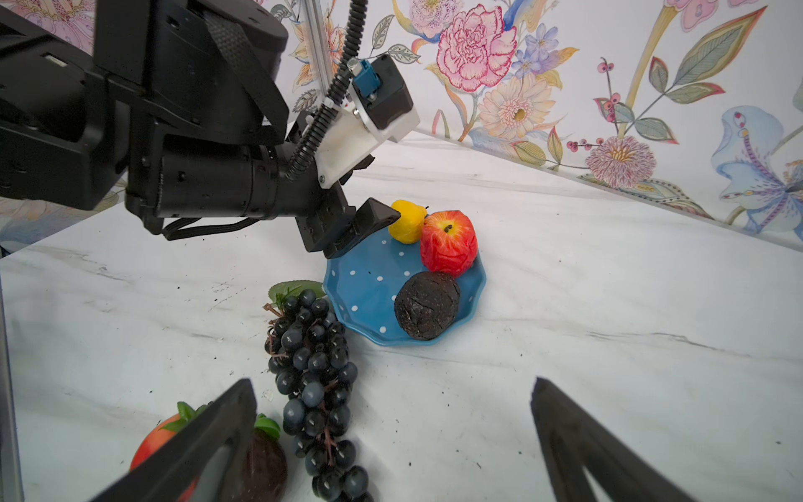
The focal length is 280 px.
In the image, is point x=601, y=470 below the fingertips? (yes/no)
yes

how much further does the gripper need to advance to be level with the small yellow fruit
11 inches

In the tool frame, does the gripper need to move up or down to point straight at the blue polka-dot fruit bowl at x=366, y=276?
down

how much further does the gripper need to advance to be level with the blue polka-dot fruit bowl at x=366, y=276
10 inches

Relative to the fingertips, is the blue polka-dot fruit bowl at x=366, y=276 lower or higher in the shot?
higher

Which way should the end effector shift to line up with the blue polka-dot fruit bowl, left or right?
left

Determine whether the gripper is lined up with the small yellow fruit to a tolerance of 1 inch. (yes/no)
no

